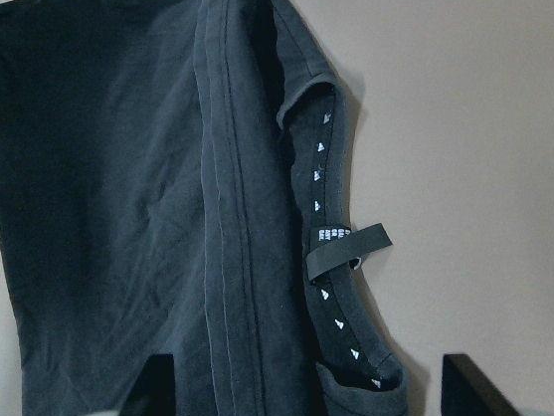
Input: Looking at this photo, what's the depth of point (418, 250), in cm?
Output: 26.9
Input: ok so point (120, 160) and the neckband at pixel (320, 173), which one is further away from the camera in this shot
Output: point (120, 160)
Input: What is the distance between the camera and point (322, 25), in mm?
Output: 353
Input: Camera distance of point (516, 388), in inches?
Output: 8.9
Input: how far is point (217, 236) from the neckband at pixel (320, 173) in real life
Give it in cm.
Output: 9.0
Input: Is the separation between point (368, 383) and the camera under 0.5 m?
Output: Yes.
